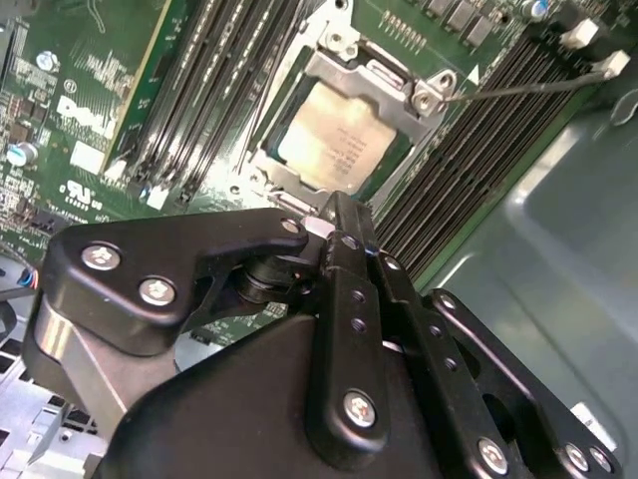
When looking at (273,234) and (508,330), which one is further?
(508,330)

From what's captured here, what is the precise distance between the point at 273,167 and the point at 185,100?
0.05 m

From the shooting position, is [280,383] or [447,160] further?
[447,160]

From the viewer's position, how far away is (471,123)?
185mm

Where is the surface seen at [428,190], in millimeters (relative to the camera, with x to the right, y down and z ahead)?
(56, -24, 200)

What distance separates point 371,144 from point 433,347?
116 millimetres

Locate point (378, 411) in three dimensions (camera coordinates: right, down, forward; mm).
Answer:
(10, 28, 64)

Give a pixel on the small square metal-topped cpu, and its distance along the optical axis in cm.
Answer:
(334, 149), 18.1 cm

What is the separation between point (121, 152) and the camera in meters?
0.16

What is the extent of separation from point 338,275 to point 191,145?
0.12 metres

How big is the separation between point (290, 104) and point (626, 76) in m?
0.15

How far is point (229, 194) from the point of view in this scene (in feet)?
0.65

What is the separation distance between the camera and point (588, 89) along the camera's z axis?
17.9cm

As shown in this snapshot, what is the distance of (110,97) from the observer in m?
0.17

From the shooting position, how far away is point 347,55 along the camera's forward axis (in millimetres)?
167

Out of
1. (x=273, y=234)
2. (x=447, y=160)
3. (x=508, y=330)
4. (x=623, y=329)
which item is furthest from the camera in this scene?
(x=447, y=160)

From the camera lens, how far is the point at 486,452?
0.07 metres

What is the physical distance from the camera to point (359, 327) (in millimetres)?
84
